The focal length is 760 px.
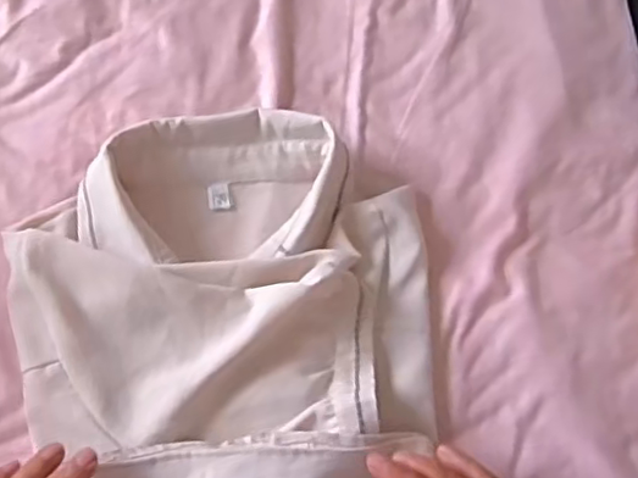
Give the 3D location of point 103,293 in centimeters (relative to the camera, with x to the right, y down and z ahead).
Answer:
(-15.4, 3.9, 51.8)

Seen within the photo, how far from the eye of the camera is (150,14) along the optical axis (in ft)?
2.100

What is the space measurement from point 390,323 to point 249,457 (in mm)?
148

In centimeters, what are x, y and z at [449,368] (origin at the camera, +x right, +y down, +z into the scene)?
(9.2, 9.6, 56.0)

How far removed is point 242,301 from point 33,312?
0.485 feet

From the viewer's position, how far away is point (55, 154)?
0.580m

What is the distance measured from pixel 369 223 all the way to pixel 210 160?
5.22 inches

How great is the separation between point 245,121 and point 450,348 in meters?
0.231

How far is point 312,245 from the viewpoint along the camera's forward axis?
567 millimetres

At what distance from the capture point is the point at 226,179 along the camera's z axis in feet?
1.938

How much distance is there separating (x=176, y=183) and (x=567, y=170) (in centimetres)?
31.0

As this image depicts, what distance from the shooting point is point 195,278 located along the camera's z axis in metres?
0.529

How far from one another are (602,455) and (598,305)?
11.2 centimetres

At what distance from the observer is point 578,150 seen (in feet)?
2.123

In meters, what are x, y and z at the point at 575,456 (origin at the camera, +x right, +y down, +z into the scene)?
(0.178, 0.156, 0.554)

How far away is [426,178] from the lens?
63.0 cm

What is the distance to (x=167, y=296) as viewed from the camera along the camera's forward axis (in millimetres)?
522

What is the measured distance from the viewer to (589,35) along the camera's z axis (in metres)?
0.696
